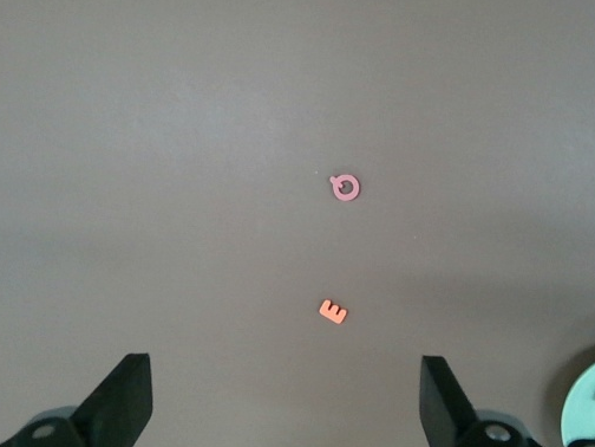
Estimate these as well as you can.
### Distance of the surface at (406,427) relative to the surface at (331,384), in cm? Answer in JSON.
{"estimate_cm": 11.2}

### Need depth of the surface at (189,60) from the camera. Report lengths in cm. Answer in JSON.
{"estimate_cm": 58.7}

### camera to the surface at (458,73) distance pls
Report lengths in cm. Answer in JSON.
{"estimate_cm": 53.6}

### Work out how far the surface at (406,427) is from the camera's viewpoint. Report lengths in cm. Answer in JSON.
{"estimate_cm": 59.9}

### Does the surface at (576,368) sit beyond the 30 centimeters mark from the camera? Answer in JSON.
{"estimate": true}

### Less than 130 centimeters between the lens and the surface at (294,377)? Answer in JSON.
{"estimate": true}

### What's the distance between the surface at (458,73) and the surface at (593,331), in cm? Answer in JSON.
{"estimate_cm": 35.4}

### What's the depth to the surface at (331,384), in cm? Answer in JSON.
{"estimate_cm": 60.9}

